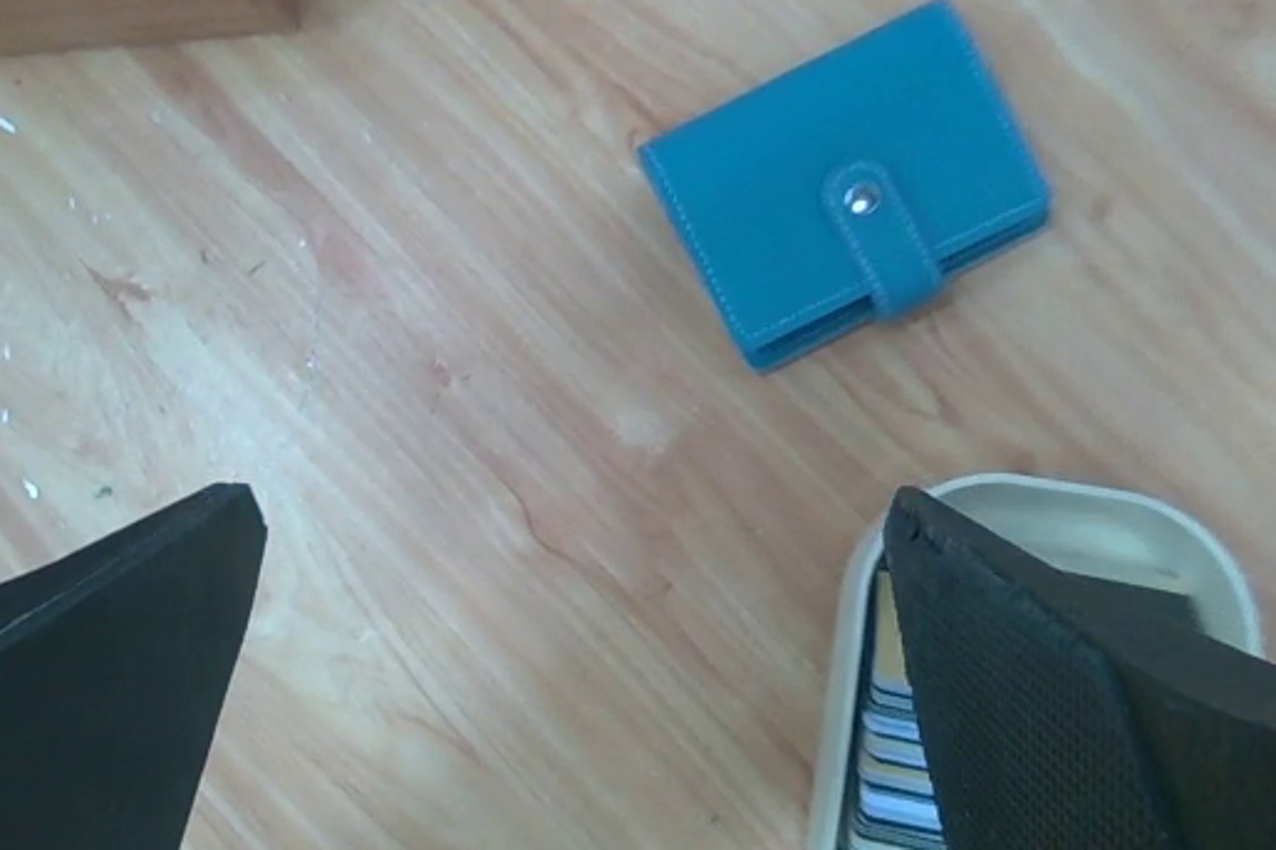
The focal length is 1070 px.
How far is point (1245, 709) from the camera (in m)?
0.074
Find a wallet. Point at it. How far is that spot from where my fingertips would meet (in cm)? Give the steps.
Where the fingertips would meet: pixel (560, 513), depth ≈ 14.9 cm
Wallet: pixel (856, 182), depth ≈ 31.1 cm
Ahead = object depth - fingertip depth = 31.1 - 14.9 = 16.2 cm
Right of the fingertips ≈ 8.0 cm
Down from the fingertips ≈ -7.5 cm
Distance = sqrt(ahead^2 + right^2 + down^2) = sqrt(16.2^2 + 8.0^2 + (-7.5)^2) = 19.6 cm
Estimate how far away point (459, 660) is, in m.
0.328
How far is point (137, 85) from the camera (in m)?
0.360
